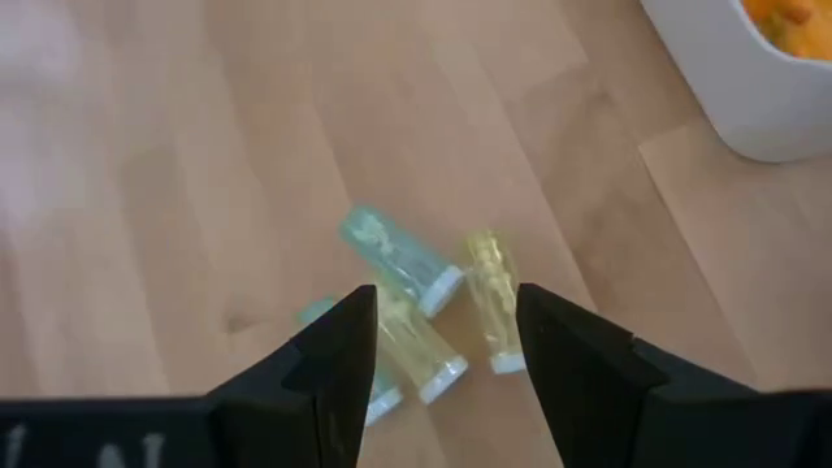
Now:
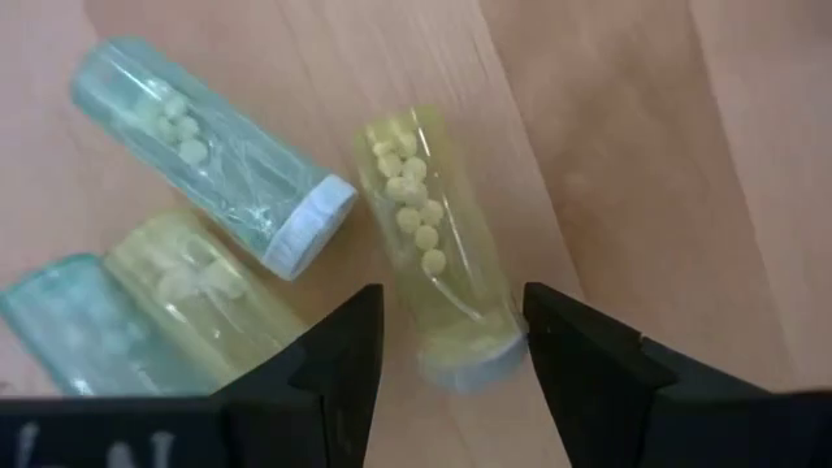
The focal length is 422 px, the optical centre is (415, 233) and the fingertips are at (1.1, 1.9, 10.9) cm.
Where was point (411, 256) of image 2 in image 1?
[497, 304]
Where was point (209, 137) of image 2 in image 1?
[394, 243]
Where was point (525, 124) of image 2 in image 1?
[562, 230]
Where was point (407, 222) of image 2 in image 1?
[494, 285]
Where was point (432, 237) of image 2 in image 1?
[506, 292]
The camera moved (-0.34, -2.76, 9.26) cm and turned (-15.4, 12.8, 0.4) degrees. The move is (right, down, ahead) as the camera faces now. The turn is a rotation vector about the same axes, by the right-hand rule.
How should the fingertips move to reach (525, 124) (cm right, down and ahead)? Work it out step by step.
Match in image 1: (562, 230)
Lens distortion: small
Without the rotation = (562, 230) rotated by (15.4, -12.8, -0.4) degrees = (465, 116)
Disparity in x = 465 − 525 = -60 px
Pixels from centre = 465 − 415 = 50 px
Depth = (focal length × move right − pixels from centre × move ahead) ÷ disparity = (422 × (-0.34) − 50 × 9.26) ÷ (-60) = (-143.48 − 463) ÷ (-60) = -606.48 ÷ (-60) = 10.1 cm
Right of the camera = (x − centre x) × depth ÷ focal length = (525 − 415) × 10.1 ÷ 422 = 2.6 cm
Down from the camera = (y − centre y) × depth ÷ focal length = (124 − 233) × 10.1 ÷ 422 = -2.6 cm
From the fingertips = (right, down, depth) − fingertips = (2.6, -2.6, 10.1) − (1.1, 1.9, 10.9) = (1.5, -4.5, -0.8) cm
Would the fingertips close on that exact spot? no
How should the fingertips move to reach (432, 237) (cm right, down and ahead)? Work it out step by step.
Match in image 1: (506, 292)
Lens distortion: small
Without the rotation = (506, 292) rotated by (15.4, -12.8, -0.4) degrees = (410, 177)
Disparity in y = 177 − 237 = -60 px
Pixels from centre = 177 − 233 = -56 px
Depth = (focal length × move down − pixels from centre × move ahead) ÷ disparity = (422 × (-2.76) − (-56) × 9.26) ÷ (-60) = (-1164.72 − (-518.56)) ÷ (-60) = -646.16 ÷ (-60) = 10.8 cm
Right of the camera = (x − centre x) × depth ÷ focal length = (432 − 415) × 10.8 ÷ 422 = 0.4 cm
Down from the camera = (y − centre y) × depth ÷ focal length = (237 − 233) × 10.8 ÷ 422 = 0.1 cm
From the fingertips = (right, down, depth) − fingertips = (0.4, 0.1, 10.8) − (1.1, 1.9, 10.9) = (-0.7, -1.8, -0.1) cm
Would the fingertips close on that exact spot? maybe
